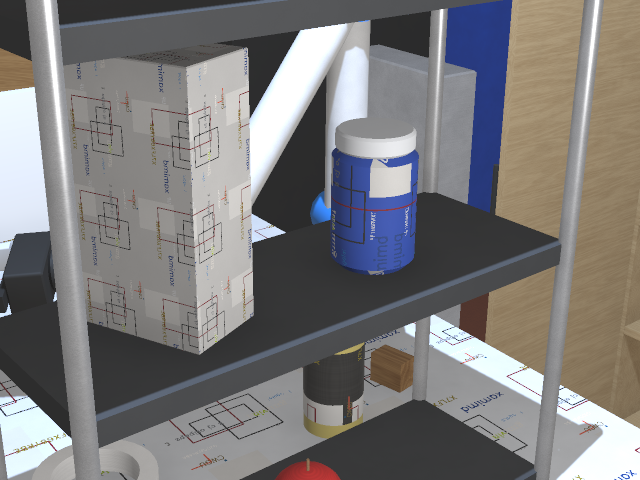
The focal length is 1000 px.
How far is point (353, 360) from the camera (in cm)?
93.6
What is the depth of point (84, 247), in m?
0.649
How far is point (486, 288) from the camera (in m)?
0.756
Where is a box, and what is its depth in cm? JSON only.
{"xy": [164, 192], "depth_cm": 59.9}
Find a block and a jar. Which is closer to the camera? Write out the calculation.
Block: at (392, 368), depth ~ 103.8 cm
Jar: at (373, 195), depth ~ 71.4 cm
Compare the depths: 71.4 < 103.8
Closer: jar
